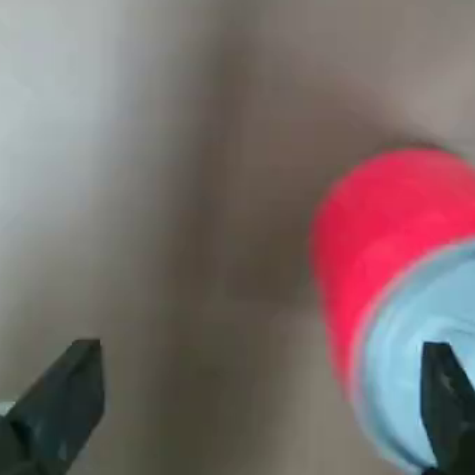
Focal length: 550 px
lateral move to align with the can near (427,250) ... Right: 3.2 inches.
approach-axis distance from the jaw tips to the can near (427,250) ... 6.1 inches.
